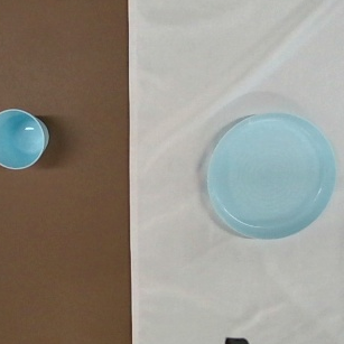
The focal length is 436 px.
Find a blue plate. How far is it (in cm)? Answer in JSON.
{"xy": [271, 175], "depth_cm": 63.1}
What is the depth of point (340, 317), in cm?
67.6
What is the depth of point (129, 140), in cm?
63.1
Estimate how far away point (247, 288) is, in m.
0.67
